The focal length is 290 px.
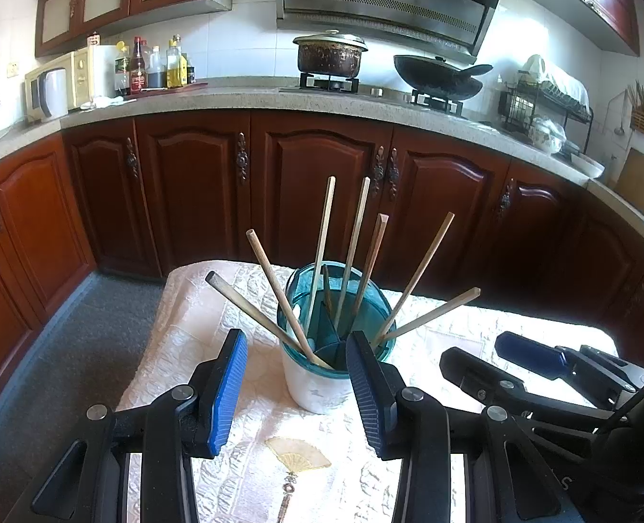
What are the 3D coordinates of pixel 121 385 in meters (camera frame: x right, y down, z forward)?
(-0.672, 0.422, 0.761)

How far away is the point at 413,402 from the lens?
7.9 cm

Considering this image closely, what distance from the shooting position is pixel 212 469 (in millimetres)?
235

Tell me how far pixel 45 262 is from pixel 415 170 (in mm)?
1359

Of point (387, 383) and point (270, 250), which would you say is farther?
point (270, 250)

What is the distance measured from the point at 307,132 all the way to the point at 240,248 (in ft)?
1.520

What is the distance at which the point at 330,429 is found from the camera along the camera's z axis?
30.1cm

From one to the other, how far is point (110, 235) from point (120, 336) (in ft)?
1.386

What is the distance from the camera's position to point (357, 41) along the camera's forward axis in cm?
75.9

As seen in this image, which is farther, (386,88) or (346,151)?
(386,88)

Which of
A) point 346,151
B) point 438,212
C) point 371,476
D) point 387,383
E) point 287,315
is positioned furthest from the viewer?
point 438,212

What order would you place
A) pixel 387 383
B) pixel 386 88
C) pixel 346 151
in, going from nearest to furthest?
pixel 387 383
pixel 346 151
pixel 386 88

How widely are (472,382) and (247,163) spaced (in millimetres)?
837

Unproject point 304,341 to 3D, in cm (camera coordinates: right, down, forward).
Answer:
(-1.4, 6.5, 23.4)

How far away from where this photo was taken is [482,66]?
1.881ft

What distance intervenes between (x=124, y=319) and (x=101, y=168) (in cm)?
60.8

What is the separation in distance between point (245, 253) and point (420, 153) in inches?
26.27

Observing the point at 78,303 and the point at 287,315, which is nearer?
the point at 287,315

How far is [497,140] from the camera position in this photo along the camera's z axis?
0.706 m

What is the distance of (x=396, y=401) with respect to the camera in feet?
0.269

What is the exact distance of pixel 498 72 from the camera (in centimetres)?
100.0

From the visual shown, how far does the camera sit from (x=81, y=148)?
75.7 cm

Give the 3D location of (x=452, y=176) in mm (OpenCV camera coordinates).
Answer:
(399, -258, 805)
